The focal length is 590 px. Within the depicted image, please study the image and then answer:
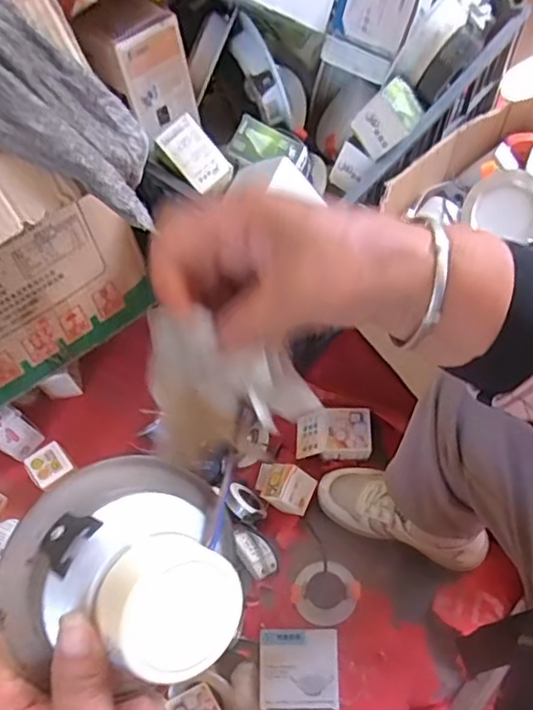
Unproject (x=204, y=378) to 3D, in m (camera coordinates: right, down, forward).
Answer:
(-0.028, 0.017, 0.289)

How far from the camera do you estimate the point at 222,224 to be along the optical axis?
280 mm

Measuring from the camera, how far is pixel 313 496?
80.5cm

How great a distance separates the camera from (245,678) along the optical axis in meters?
0.666

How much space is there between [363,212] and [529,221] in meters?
0.546

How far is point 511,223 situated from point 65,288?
0.545m

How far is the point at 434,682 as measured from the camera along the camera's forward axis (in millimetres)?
677

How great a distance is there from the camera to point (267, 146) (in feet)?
2.590

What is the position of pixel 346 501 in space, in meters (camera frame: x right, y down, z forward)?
(0.113, 0.214, 0.779)

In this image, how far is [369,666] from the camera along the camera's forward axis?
0.696 metres

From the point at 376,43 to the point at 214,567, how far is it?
73.1 cm

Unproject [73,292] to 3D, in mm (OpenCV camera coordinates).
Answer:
(-233, -56, 772)

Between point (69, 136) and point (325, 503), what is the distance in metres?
0.510

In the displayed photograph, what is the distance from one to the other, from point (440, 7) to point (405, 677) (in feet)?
2.642

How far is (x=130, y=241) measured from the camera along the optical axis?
2.615ft

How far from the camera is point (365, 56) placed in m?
0.825

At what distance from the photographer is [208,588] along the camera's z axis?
0.235 meters
